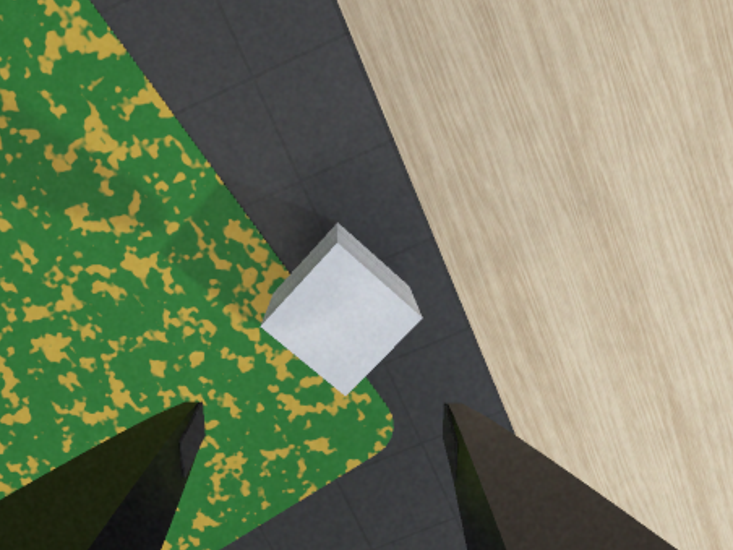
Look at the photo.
Operator: Less than 400 mm from the camera: is that where the cube at (341, 310) is?
Robot: yes
Operator: Less than 520 mm from the camera: is that where pixel (219, 451) is?
Robot: yes
Operator: Less than 510 mm from the camera: is that where pixel (438, 352) is?
Robot: yes
Operator: Less than 430 mm from the camera: is that where pixel (231, 21) is?
Robot: yes
Operator: Less than 510 mm from the camera: is that where pixel (172, 106) is?
Robot: yes
Operator: Less than 100 mm from the camera: is that where pixel (52, 346) is?
Robot: no
Operator: Please report the distance between the lens and pixel (156, 182).
Robot: 226 mm
